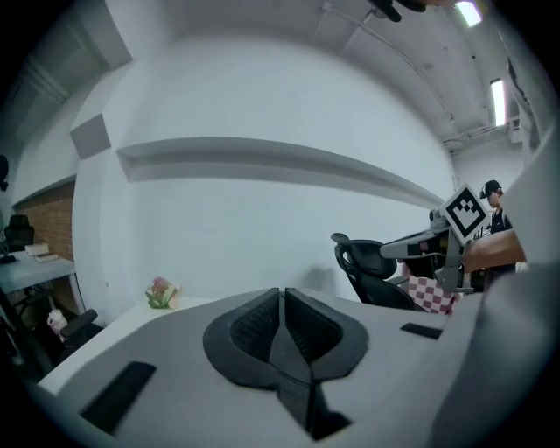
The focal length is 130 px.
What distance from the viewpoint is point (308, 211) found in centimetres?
78.1

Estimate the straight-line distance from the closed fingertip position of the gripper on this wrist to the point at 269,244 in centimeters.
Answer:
61.8

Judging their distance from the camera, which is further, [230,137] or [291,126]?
[291,126]

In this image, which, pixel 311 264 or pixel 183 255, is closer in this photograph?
pixel 183 255

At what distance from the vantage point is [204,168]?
634 millimetres

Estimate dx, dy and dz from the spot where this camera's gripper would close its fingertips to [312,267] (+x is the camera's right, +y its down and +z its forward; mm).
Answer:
(190, 219, 675)

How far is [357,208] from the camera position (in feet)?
2.890

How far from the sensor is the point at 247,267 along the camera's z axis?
68.9 cm

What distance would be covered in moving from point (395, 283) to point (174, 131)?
63.60 inches

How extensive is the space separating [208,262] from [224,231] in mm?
188

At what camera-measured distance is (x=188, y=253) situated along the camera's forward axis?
61.2 cm

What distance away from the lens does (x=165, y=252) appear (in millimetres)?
578

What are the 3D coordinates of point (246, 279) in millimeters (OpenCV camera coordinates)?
(-192, 311, 686)

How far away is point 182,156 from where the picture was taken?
0.597m

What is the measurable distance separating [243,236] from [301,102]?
84.5 cm

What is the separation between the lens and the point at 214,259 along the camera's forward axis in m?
0.647

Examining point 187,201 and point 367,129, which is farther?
point 367,129

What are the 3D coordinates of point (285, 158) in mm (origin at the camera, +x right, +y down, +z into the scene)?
(29, -388, 743)

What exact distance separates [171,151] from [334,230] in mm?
1093

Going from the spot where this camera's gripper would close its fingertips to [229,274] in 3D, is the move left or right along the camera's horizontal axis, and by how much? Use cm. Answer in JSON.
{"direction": "left", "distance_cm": 28.6}

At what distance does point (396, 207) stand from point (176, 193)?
172.5 centimetres

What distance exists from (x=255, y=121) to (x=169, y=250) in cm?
80.9

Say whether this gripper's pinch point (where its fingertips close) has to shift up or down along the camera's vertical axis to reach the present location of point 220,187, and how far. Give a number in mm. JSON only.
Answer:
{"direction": "up", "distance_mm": 246}

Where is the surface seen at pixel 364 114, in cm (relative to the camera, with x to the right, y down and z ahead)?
(64.5, -84.7, 74.2)

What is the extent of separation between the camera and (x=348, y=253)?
0.493 meters
